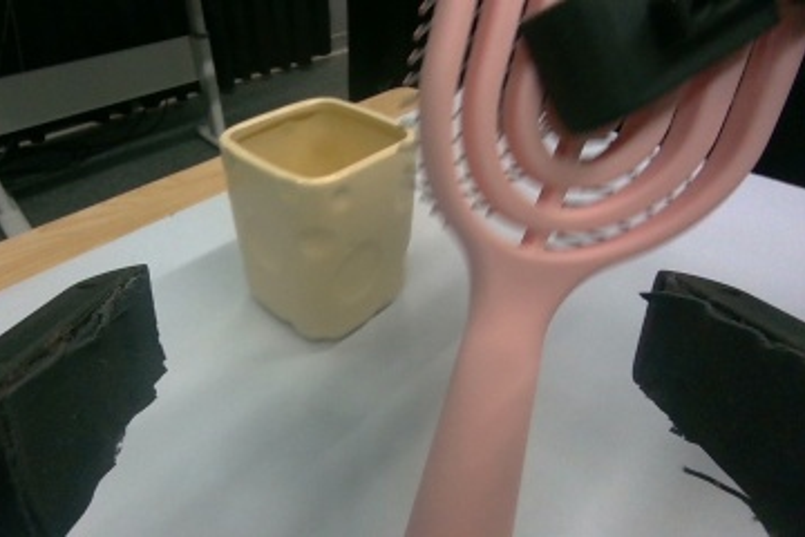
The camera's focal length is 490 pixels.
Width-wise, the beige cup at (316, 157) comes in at 0.097 metres.
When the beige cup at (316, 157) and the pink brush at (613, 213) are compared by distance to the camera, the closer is the pink brush.
